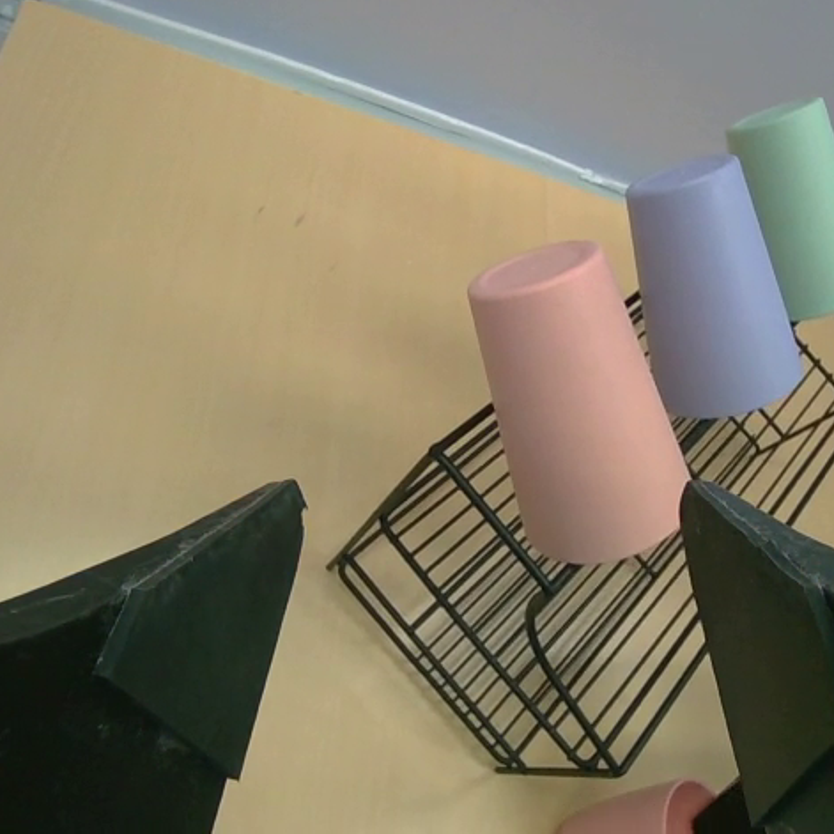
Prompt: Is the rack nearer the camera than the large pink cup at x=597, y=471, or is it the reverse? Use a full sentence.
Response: Out of the rack and the large pink cup at x=597, y=471, closest to the camera is the large pink cup.

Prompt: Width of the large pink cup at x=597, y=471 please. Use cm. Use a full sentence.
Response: The large pink cup at x=597, y=471 has a width of 7.1 cm.

